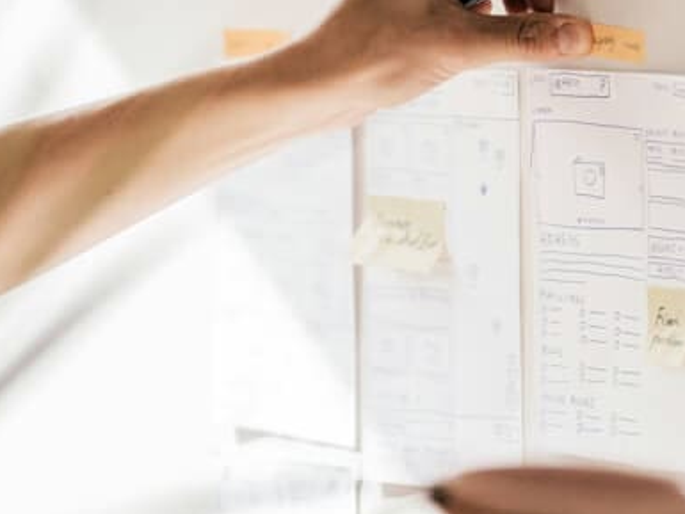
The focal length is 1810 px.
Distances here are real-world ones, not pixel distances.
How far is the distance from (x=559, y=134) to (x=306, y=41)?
26 centimetres

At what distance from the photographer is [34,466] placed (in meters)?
2.57

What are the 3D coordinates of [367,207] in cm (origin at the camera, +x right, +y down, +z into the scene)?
(3, -5, 201)

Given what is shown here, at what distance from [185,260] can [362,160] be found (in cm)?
36

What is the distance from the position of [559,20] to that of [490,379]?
396 millimetres

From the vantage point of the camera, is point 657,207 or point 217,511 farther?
point 657,207

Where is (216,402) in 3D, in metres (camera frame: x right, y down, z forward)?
(-0.16, 0.18, 2.23)

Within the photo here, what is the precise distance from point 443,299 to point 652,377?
1.00 feet

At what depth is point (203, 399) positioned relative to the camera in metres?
2.25

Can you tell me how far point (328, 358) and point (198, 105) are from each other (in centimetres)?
45

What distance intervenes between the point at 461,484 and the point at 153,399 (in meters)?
1.18

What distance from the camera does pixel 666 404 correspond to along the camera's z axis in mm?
1657

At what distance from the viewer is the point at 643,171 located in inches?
65.8

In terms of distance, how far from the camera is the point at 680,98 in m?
1.63

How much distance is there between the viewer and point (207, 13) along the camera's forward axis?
2.18 metres

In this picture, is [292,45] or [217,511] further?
[292,45]

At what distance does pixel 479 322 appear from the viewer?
6.12ft

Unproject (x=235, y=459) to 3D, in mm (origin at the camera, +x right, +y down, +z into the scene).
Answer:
(-131, 249, 2209)

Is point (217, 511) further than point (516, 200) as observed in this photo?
No

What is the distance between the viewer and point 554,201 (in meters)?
1.78

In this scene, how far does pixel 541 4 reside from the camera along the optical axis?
67.0 inches
